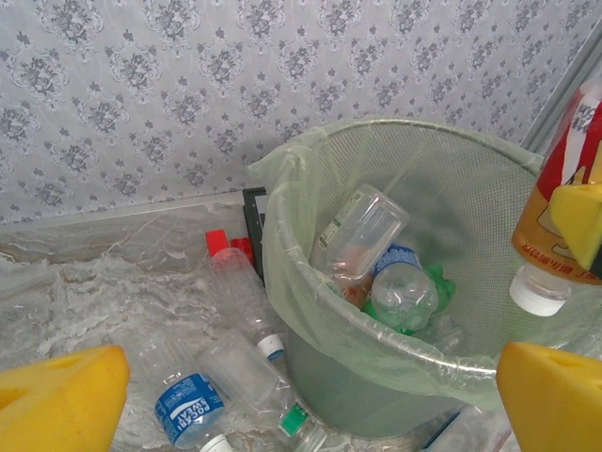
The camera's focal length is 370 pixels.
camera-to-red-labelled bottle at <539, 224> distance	8 inches
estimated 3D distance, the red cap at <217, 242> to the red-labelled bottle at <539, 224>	18 inches
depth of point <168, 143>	23 inches
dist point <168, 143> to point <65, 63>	7 inches
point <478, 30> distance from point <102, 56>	23 inches
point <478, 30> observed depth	24 inches
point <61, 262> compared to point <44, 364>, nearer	point <44, 364>
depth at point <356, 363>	10 inches
